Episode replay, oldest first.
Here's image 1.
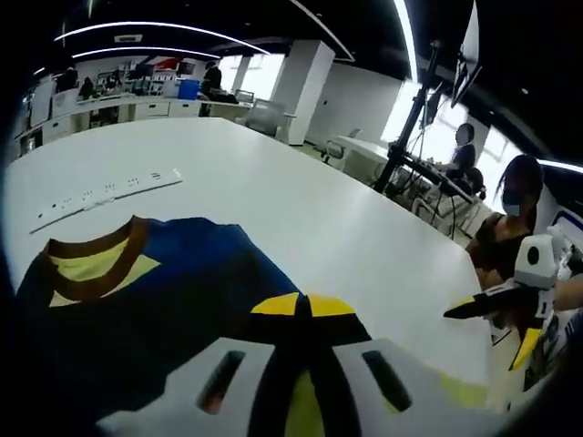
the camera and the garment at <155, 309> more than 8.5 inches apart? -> No.
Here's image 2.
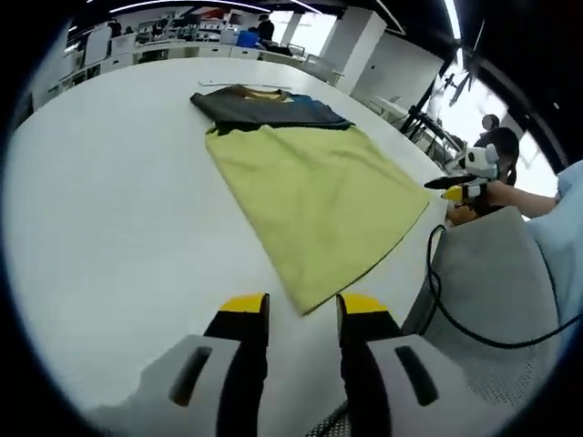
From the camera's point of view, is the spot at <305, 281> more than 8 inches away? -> No.
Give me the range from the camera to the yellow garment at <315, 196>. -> 8.3 inches.
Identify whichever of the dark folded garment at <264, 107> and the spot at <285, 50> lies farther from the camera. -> The spot at <285, 50>.
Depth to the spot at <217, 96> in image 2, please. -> 11.9 inches.
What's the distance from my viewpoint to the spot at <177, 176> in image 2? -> 6.4 inches.
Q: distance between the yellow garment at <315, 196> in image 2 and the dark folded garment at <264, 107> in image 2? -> 8.7 inches.
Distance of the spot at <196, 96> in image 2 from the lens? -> 10.4 inches.
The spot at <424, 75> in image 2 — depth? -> 117.4 inches.
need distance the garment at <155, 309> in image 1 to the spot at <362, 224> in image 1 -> 12.2 inches.
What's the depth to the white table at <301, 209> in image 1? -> 11.5 inches.
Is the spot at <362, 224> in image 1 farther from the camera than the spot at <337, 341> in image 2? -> Yes.
